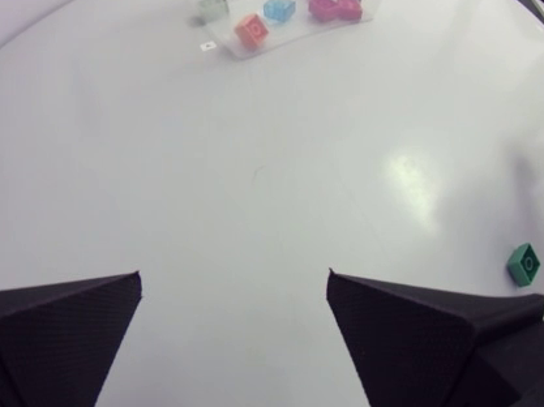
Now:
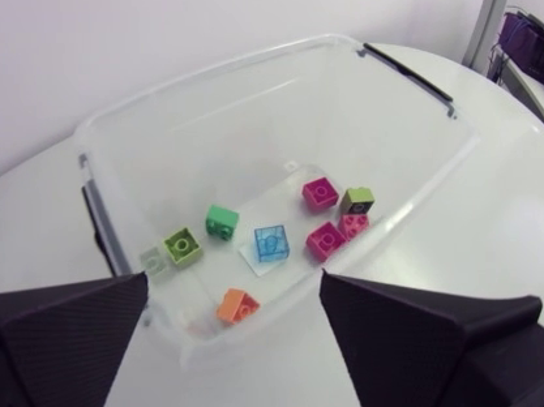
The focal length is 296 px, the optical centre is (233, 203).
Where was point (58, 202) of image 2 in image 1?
[107, 9]
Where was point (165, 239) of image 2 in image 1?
[200, 0]
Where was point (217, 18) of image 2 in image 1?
out of view
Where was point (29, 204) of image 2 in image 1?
[80, 17]
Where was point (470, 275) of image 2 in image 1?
[459, 65]
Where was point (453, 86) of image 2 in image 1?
out of view
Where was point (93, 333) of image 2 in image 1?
on the gripper
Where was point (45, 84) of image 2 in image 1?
out of view
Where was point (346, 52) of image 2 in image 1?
out of view
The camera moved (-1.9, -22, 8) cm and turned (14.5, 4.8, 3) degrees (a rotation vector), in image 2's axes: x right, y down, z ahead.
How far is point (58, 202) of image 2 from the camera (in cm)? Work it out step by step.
Same point in image 1: (107, 9)
Lens distortion: too large to triangulate
Depth ≈ 38.1 cm
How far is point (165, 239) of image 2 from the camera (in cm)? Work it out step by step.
Same point in image 1: (200, 0)
Lens distortion: too large to triangulate
Depth ≈ 31.1 cm
